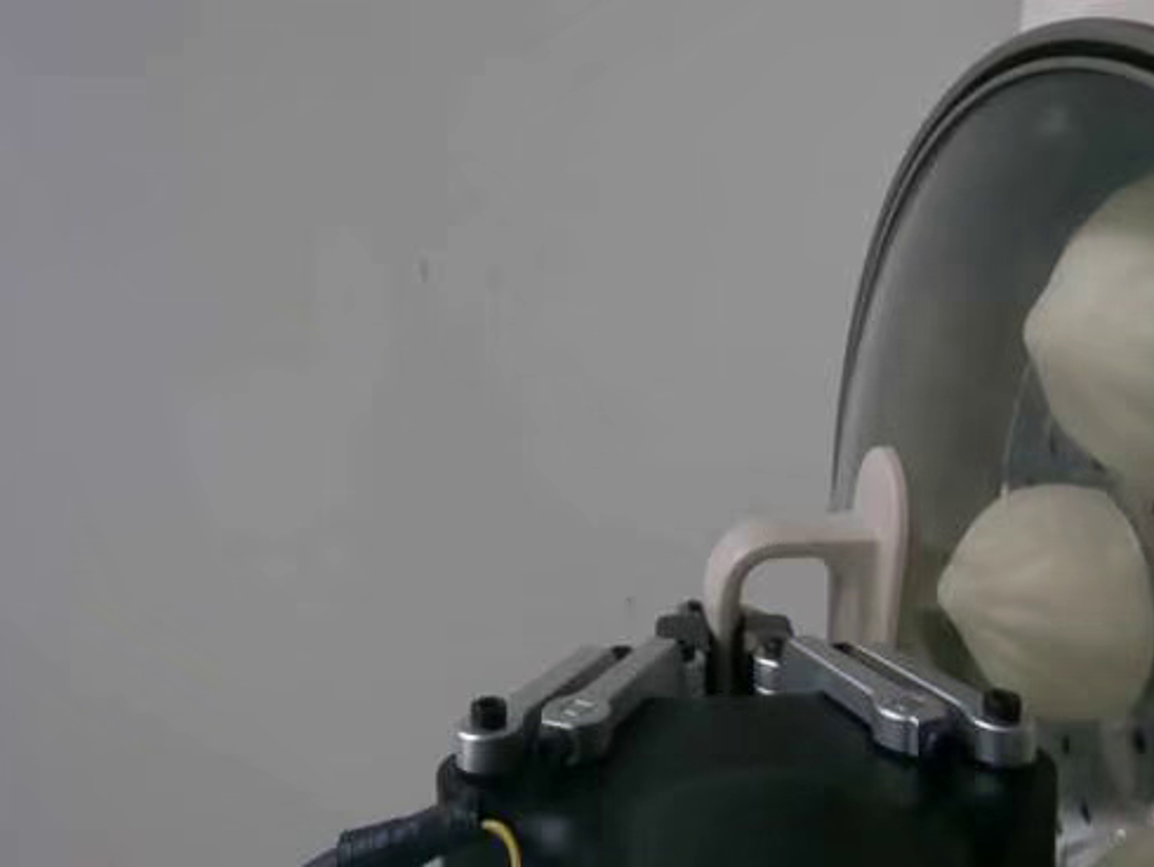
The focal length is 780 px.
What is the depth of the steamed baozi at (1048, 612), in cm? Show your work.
True size ≈ 6.0 cm
Opposite edges: (976, 658), (1140, 556)
Size in pixels = √((1140 - 976)² + (658 - 556)²) = 193 px
Depth = focal length · true size / size in pixels = 780 · 6.0 / 193 = 24.2 cm
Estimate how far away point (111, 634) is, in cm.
53.6
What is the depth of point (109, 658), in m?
0.538
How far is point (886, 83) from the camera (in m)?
0.494
